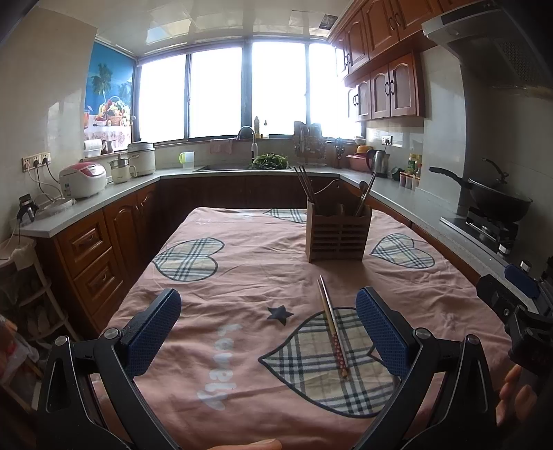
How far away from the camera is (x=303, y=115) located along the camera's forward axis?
205.7 centimetres

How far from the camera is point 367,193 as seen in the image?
47.9cm

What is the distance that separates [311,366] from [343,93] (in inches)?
93.81

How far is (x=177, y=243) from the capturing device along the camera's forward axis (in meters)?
0.56

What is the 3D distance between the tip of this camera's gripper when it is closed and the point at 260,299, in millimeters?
253

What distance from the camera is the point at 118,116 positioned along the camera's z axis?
5.404 feet

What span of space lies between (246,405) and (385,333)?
20.4cm

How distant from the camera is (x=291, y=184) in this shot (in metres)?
1.58

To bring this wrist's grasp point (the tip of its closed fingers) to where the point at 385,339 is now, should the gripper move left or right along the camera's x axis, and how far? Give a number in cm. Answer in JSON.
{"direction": "right", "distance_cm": 5.2}

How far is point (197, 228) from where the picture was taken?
66.2 cm

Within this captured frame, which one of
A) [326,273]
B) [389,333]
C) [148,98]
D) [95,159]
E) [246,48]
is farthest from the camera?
[148,98]

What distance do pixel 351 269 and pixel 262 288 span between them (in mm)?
211

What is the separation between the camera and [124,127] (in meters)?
1.82

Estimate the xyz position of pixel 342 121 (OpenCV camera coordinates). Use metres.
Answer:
(0.827, -1.139, 2.004)

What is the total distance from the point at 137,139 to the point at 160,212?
1.24 meters

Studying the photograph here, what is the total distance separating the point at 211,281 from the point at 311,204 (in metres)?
0.27

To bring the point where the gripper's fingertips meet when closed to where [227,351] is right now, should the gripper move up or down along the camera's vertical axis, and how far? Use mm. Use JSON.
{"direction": "down", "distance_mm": 141}

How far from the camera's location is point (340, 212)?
46.0 centimetres

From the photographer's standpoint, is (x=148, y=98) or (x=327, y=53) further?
(x=148, y=98)

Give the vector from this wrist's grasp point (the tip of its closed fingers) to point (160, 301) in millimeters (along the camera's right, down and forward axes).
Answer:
(-50, 0, -42)

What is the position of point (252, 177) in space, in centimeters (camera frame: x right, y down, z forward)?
(-10.4, -37.2, 155.6)

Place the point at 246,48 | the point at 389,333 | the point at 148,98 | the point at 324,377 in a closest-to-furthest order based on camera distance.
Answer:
the point at 389,333 → the point at 324,377 → the point at 246,48 → the point at 148,98

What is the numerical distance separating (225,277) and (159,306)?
1.152 ft

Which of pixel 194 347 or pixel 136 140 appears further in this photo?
pixel 136 140

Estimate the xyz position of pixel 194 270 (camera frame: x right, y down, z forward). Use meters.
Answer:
(-0.157, 0.095, 0.443)

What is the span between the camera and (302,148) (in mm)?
1818

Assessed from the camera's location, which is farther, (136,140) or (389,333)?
(136,140)
